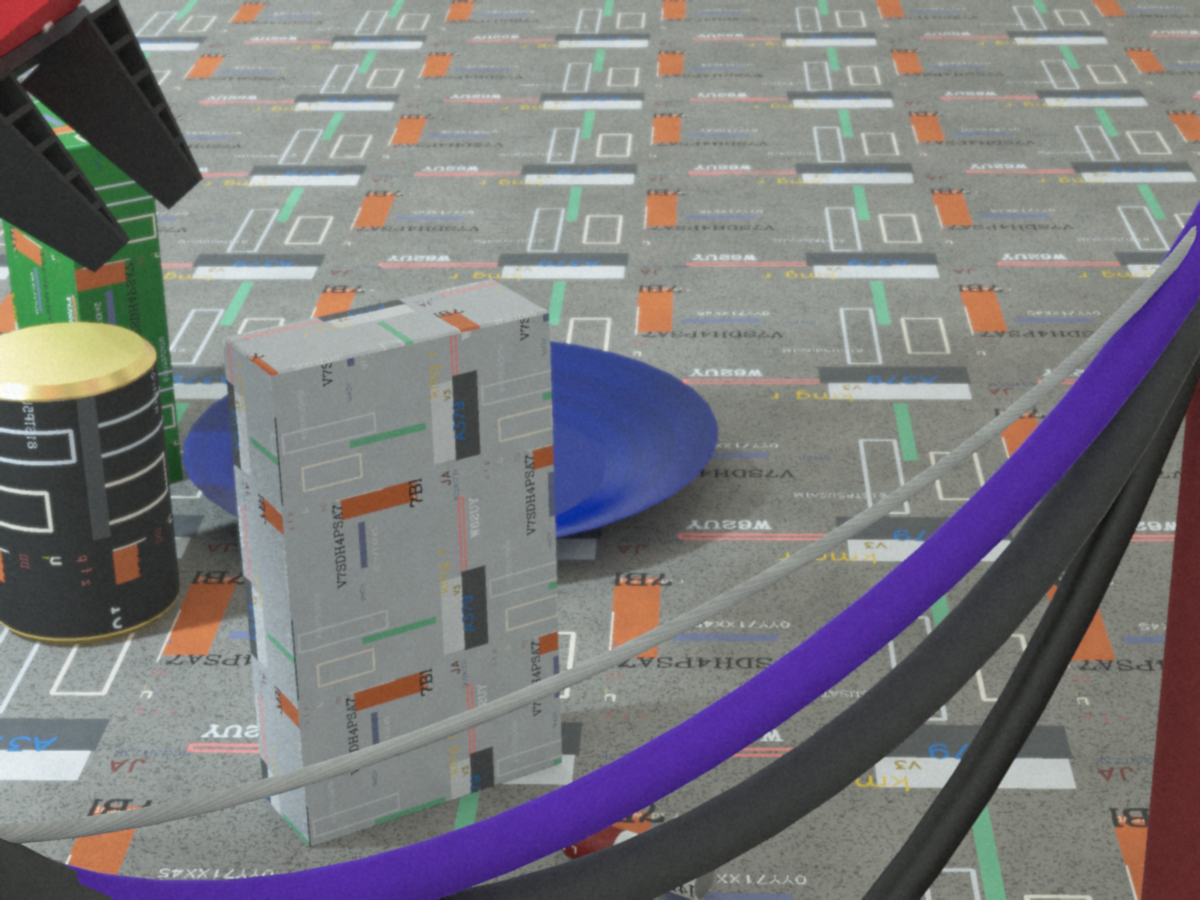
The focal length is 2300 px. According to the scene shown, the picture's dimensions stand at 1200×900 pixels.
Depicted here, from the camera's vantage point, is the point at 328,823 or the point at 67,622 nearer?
the point at 328,823

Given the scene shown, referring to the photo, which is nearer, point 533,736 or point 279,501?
point 279,501

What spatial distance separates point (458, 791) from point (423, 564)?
90 mm

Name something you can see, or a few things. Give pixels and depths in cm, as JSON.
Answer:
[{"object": "box", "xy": [397, 546], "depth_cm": 74.7}]

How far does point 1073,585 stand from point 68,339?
1.727ft

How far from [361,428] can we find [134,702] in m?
0.20

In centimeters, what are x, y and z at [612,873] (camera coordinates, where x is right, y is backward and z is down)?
(0.2, -41.8, 7.7)

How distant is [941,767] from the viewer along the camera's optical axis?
0.81 metres

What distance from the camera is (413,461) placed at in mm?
739

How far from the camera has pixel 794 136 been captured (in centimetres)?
153.1

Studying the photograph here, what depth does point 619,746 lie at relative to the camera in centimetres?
82.6

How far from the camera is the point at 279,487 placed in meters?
0.72

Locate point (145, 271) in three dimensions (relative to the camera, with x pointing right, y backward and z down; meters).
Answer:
(-0.197, -0.997, -0.077)

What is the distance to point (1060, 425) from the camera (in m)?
0.46

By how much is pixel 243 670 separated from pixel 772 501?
10.11 inches

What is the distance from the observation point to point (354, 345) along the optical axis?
0.72 m

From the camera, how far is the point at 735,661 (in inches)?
34.71

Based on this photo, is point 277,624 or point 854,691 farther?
point 854,691
